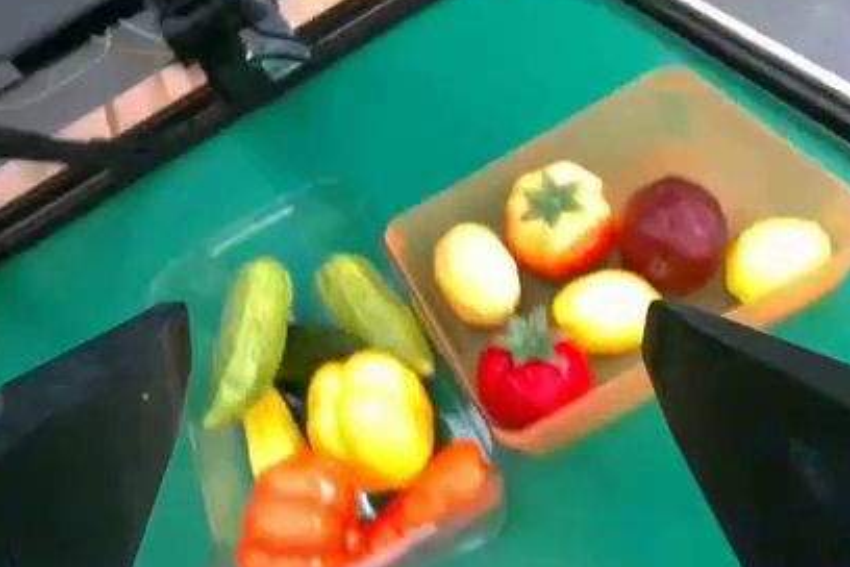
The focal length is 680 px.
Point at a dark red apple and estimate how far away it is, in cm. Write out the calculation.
Position in the image: (676, 228)
Opposite edges: (631, 200), (719, 270)
Size in the image = √((719 − 631)² + (270 − 200)²) = 112 px
Real size ≈ 6.8 cm
Distance from the camera = focal length × real size / size in the image = 680 × 6.8 / 112 = 41.3 cm
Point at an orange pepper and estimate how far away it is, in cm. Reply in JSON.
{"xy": [298, 518], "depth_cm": 35.0}
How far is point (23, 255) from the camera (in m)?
0.742
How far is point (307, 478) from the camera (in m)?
0.364
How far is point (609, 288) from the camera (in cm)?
42.6
